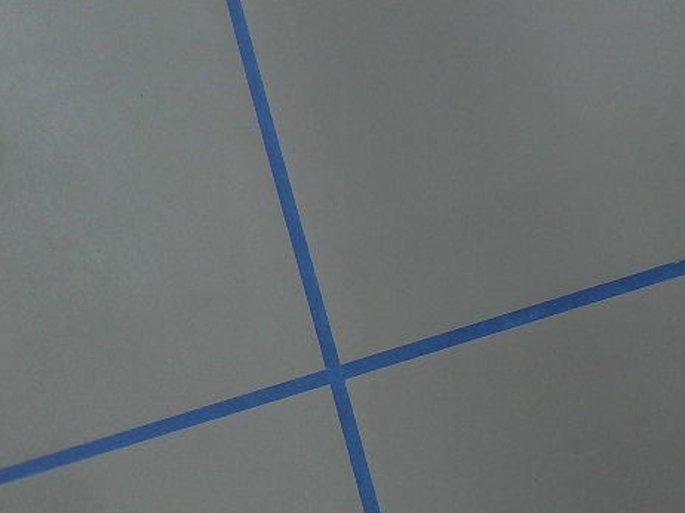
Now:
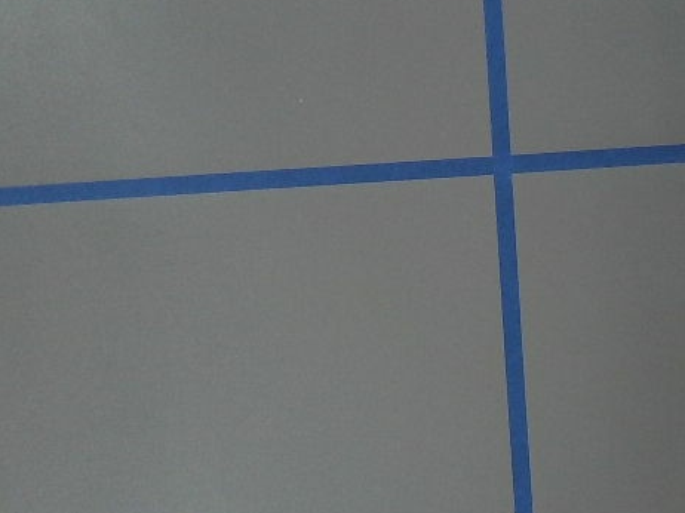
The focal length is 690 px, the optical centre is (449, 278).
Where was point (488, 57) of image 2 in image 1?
[307, 292]
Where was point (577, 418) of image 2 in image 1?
out of view
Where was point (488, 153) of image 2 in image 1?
[321, 367]
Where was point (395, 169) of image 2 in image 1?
[251, 398]
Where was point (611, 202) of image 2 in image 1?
[430, 384]
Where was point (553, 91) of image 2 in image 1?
[363, 305]
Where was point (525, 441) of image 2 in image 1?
out of view
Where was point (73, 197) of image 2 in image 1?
[10, 478]
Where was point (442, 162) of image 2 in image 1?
[287, 383]
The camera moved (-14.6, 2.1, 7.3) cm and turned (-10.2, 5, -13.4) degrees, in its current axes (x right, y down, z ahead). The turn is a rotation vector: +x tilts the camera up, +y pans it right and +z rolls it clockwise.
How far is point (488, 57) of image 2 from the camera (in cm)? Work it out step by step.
Same point in image 1: (307, 292)
Lens distortion: small
Corrected for the turn = (307, 292) rotated by (10.2, -5, 13.4) degrees = (256, 126)
Disparity in x = 256 - 488 = -232 px
Pixels from centre = 256 - 449 = -193 px
Depth = (focal length × move right - pixels from centre × move ahead) / disparity = (690 × (-14.6) - (-193) × 7.3) / (-232) = (-10074 - (-1408.9)) / (-232) = -8665.1 / (-232) = 37.3 cm
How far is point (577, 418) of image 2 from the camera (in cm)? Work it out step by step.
Same point in image 1: out of view, so can't triangulate
Depth ≈ 38.2 cm
